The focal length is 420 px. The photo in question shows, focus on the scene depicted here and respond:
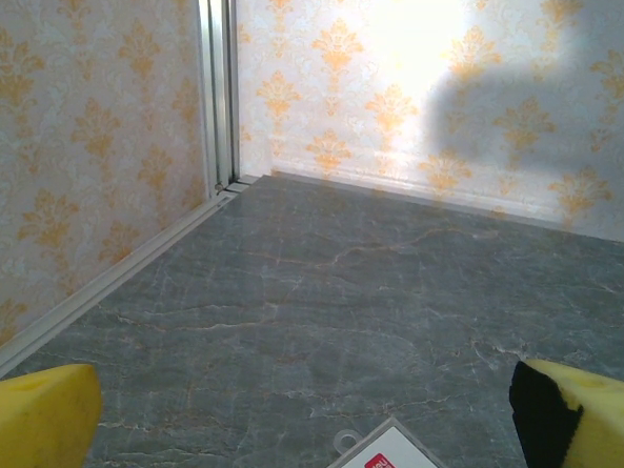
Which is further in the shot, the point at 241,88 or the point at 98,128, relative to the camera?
the point at 241,88

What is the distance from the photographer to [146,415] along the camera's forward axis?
0.735ft

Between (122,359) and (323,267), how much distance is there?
17.4 centimetres

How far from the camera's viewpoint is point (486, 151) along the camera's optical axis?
0.467 metres

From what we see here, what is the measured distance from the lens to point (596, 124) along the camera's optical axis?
0.422m

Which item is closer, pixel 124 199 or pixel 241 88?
pixel 124 199

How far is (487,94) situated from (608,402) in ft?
1.420

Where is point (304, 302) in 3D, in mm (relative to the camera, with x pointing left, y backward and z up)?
(6, -319, -52)

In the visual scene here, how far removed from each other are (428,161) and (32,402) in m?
0.475

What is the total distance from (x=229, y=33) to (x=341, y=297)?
356mm

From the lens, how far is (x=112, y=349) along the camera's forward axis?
0.868ft

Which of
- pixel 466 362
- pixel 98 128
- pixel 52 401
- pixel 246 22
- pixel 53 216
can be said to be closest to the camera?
pixel 52 401

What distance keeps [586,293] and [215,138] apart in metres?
0.440

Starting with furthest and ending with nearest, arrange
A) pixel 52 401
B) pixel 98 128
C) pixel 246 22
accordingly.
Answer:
pixel 246 22
pixel 98 128
pixel 52 401

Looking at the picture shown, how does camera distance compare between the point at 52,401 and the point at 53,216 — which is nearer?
the point at 52,401

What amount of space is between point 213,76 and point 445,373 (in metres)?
0.424

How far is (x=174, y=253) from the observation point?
36.7cm

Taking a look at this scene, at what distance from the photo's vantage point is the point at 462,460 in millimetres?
215

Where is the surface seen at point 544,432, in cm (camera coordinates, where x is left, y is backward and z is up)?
(-4.6, -8.3, -3.9)

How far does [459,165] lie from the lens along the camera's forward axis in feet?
1.587

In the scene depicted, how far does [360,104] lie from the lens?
49.1 cm

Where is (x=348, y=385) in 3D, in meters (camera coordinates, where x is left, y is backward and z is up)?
(-0.022, -0.252, -0.092)

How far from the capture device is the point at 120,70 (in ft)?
1.251
